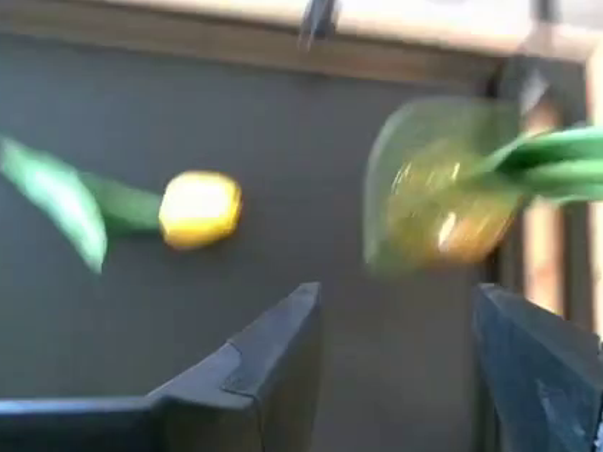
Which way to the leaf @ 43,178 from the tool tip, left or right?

left

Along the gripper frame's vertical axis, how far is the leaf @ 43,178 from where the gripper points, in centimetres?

2.3 centimetres down

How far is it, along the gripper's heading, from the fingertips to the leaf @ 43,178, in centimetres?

about 20.1 centimetres

